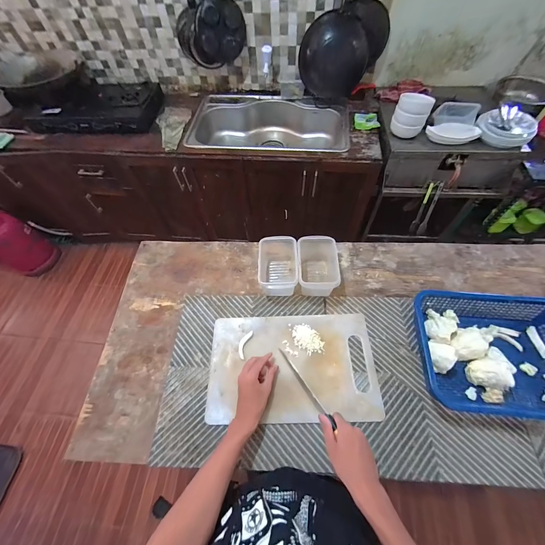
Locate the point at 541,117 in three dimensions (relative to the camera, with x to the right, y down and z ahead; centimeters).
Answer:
(124.9, -72.2, 119.2)

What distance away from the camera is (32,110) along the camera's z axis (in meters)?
1.400

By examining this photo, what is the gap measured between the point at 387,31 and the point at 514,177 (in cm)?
90.4

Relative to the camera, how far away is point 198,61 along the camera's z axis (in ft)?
4.448

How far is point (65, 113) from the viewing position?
137.0cm

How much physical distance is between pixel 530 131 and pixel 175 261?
1.507 meters

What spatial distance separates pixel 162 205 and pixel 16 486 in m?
1.606

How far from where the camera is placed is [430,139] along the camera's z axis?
116.0 cm

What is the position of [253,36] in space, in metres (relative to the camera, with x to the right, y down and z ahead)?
(-0.096, -1.203, 1.309)

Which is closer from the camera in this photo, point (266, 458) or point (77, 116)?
point (266, 458)

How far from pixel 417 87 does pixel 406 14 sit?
32.1cm

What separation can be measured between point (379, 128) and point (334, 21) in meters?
0.502

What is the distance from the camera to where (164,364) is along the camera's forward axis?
65.3 cm

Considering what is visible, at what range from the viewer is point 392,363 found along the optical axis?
2.035 feet

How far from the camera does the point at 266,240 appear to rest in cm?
71.6

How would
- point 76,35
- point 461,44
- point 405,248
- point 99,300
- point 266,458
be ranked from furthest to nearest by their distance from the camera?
point 99,300
point 76,35
point 461,44
point 405,248
point 266,458

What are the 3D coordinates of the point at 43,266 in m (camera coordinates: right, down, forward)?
(-1.698, -0.044, 1.903)

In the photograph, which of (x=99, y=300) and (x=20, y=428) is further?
(x=99, y=300)

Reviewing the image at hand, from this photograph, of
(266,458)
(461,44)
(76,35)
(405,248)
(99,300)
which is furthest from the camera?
(99,300)

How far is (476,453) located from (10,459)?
204.3cm

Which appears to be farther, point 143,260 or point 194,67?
point 194,67

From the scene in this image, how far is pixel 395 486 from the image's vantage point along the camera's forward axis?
3.895 ft

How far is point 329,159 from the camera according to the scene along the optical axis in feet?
3.970
